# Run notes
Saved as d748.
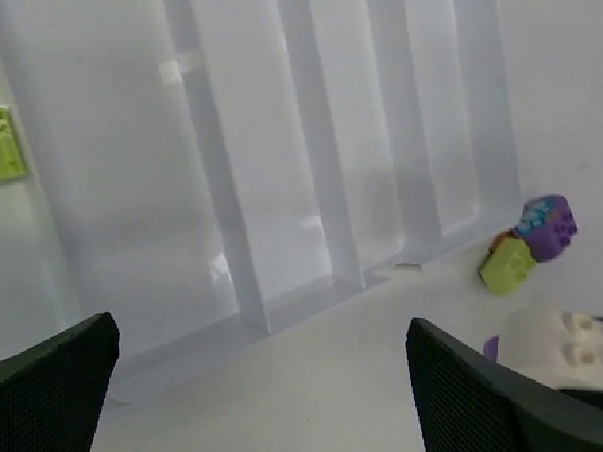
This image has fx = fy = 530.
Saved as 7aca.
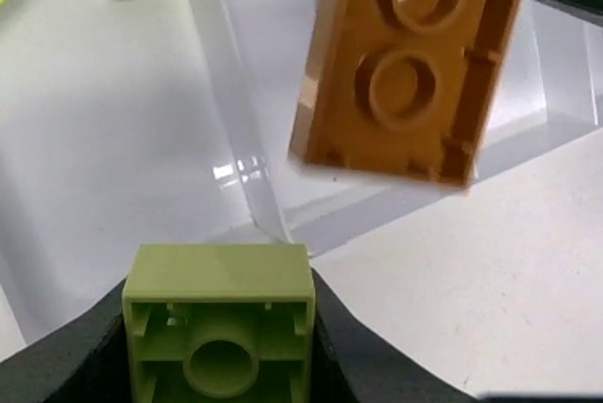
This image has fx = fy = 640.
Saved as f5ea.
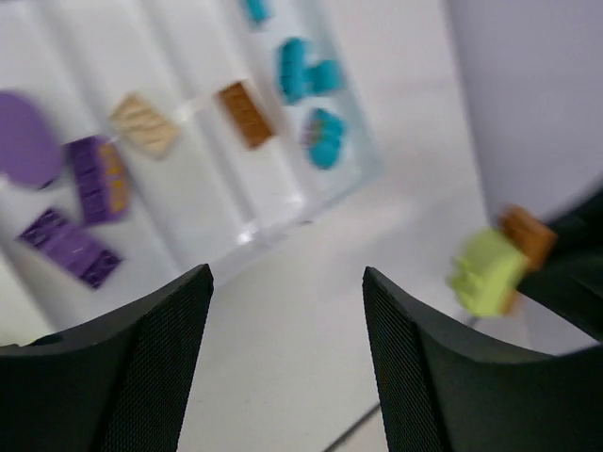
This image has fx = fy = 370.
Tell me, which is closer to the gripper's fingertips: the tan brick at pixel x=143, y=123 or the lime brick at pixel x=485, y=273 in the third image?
The lime brick
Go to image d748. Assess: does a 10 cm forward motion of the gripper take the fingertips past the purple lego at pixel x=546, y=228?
No
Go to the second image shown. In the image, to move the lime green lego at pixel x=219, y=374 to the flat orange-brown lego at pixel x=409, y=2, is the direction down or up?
Up
